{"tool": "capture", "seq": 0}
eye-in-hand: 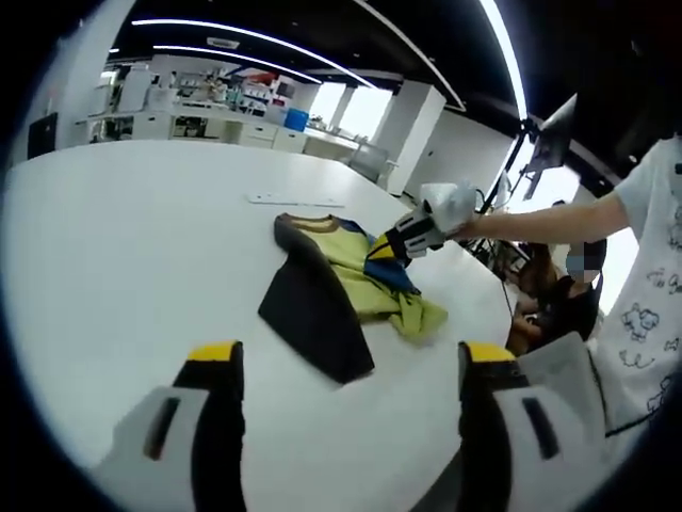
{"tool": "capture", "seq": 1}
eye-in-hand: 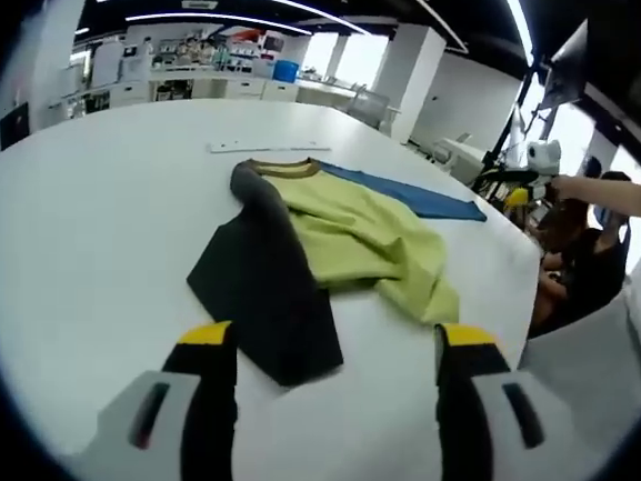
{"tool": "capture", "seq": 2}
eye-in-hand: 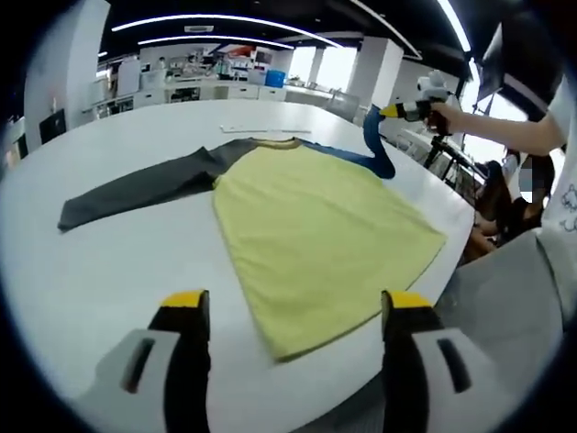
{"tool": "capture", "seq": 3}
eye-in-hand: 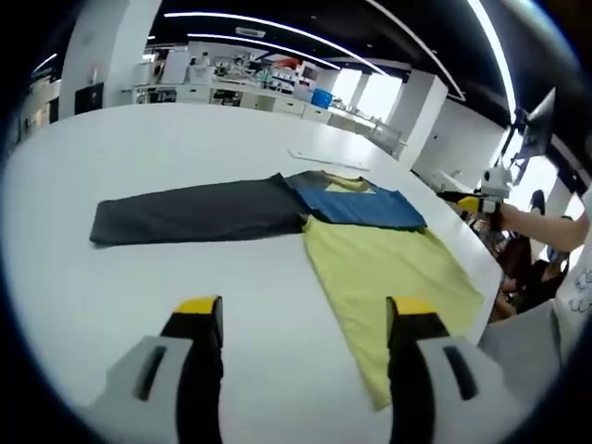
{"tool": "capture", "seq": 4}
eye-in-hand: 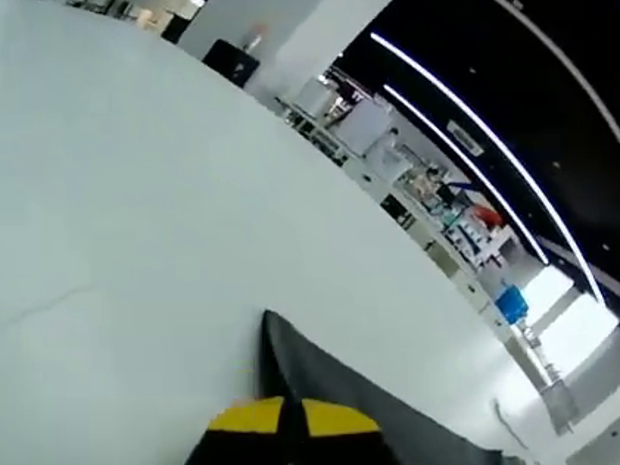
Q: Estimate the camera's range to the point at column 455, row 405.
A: ~279 mm.
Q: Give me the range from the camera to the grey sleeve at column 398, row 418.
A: ~196 mm.
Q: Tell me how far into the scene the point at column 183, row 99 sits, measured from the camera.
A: ~444 mm.
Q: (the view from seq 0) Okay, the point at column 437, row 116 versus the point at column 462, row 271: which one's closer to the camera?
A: The point at column 462, row 271.
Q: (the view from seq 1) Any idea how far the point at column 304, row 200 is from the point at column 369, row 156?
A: ~358 mm.
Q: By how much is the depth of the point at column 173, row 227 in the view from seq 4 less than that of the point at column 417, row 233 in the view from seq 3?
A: 202 mm.
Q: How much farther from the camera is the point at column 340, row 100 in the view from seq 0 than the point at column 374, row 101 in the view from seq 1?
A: 3186 mm.
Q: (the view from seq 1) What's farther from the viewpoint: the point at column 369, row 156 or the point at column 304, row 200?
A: The point at column 369, row 156.
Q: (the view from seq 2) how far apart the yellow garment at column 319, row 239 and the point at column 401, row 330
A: ~180 mm.
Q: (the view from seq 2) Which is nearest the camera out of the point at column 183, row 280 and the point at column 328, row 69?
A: The point at column 183, row 280.
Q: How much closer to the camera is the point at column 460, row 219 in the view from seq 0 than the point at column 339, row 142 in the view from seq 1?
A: 328 mm.
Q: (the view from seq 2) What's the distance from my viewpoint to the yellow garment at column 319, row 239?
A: ~243 mm.
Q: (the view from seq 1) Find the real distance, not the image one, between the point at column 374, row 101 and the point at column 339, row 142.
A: ~2537 mm.
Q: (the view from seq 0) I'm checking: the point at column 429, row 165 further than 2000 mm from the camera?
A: Yes.
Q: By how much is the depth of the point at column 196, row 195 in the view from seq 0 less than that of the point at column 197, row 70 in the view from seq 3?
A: 1070 mm.
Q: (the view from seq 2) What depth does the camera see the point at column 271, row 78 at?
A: ~2300 mm.
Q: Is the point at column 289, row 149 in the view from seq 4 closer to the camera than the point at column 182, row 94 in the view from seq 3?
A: Yes.
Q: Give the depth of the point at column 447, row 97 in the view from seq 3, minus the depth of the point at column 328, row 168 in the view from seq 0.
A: 2366 mm.
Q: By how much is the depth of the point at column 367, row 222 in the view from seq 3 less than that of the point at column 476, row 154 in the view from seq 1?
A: 1626 mm.
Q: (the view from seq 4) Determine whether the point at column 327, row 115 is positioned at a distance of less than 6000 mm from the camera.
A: Yes.
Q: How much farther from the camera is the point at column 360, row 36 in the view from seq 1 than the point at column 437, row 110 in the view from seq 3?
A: 964 mm.
